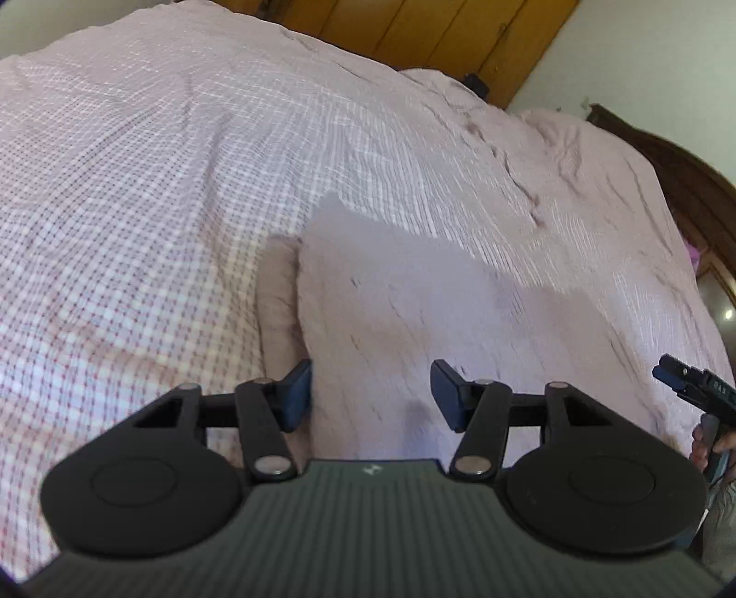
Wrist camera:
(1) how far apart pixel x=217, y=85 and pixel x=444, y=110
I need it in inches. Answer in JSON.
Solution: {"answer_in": 29.8}
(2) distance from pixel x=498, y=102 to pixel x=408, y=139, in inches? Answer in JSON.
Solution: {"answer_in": 111.4}
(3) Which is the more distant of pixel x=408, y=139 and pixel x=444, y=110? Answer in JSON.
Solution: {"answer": "pixel x=444, y=110"}
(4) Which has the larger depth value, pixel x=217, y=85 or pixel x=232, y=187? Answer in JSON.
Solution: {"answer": "pixel x=217, y=85"}
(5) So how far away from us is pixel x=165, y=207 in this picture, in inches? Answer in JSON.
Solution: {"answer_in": 7.8}
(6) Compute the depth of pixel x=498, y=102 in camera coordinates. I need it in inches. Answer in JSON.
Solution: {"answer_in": 106.2}
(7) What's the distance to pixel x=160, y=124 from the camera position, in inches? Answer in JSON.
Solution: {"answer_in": 10.0}
